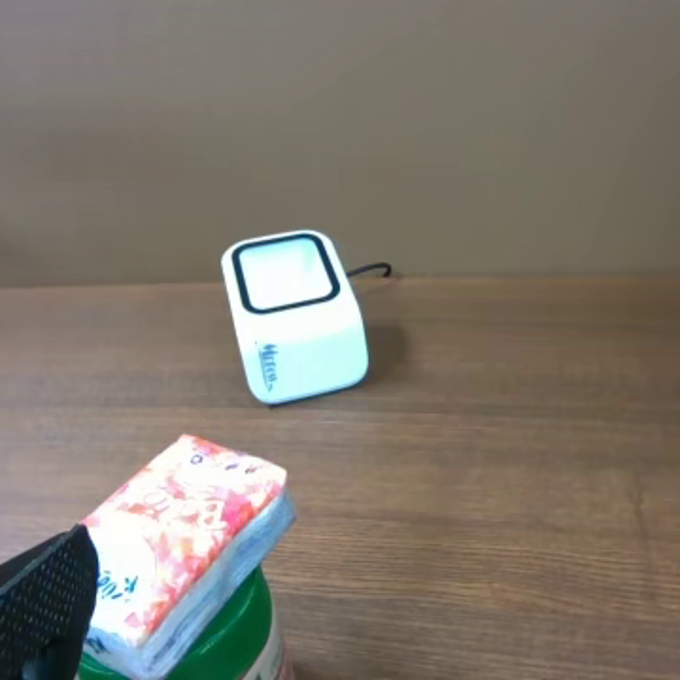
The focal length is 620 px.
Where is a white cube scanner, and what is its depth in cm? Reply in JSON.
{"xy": [297, 316], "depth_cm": 43.0}
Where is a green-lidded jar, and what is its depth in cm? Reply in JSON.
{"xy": [227, 633], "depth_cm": 18.8}
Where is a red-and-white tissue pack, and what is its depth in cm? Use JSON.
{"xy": [180, 535], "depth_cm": 18.6}
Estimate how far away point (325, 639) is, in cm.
27.5
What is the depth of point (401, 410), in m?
0.42
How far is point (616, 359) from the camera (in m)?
0.46
